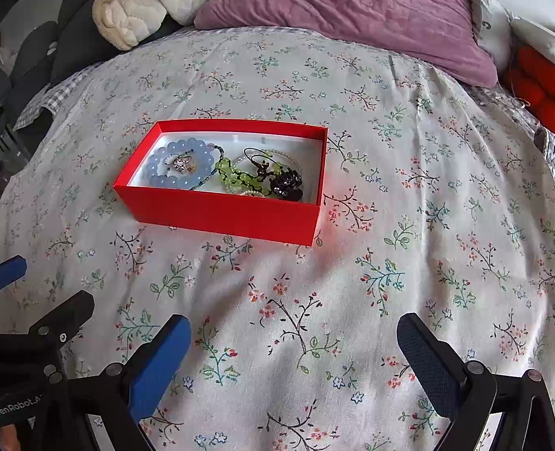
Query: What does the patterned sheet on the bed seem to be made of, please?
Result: It seems to be made of woven fabric, perhaps cotton.
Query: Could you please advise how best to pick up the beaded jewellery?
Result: Please grip it gently and lift it slowly so the strands don't snag or break.
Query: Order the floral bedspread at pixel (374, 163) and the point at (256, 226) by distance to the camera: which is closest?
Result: point at (256, 226)
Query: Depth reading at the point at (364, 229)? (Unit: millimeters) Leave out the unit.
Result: 216
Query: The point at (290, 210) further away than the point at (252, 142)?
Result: no
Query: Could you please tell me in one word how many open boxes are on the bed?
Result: One
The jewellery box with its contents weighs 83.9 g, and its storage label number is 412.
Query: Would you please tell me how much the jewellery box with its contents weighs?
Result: It weighs 83.9 g.
